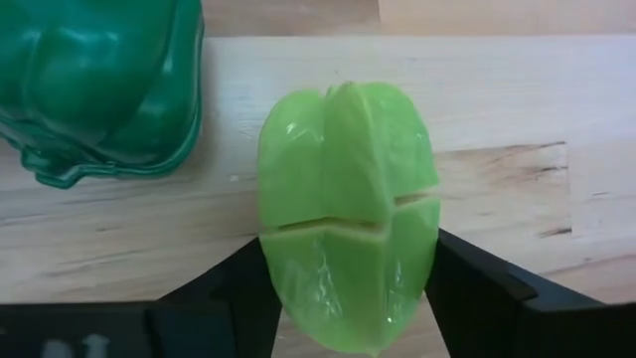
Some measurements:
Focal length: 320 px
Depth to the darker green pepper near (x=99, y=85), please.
6.2 centimeters
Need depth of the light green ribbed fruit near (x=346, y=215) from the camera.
7.5 centimeters
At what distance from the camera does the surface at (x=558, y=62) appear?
13.1 centimeters
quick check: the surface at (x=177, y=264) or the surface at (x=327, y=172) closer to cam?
The surface at (x=327, y=172)
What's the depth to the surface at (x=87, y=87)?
6.1 centimeters
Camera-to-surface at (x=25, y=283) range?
9.3 centimeters
